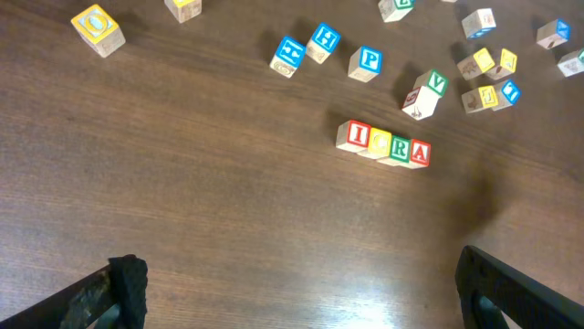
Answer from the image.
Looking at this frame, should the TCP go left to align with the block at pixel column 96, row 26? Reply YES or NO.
YES
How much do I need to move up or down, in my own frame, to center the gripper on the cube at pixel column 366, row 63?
2.3 cm up
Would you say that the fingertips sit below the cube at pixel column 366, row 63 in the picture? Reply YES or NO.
YES
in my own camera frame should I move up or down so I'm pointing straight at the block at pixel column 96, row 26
Up
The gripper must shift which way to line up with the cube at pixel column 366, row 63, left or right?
Right
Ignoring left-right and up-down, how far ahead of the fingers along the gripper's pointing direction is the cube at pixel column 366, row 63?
About 32.2 cm
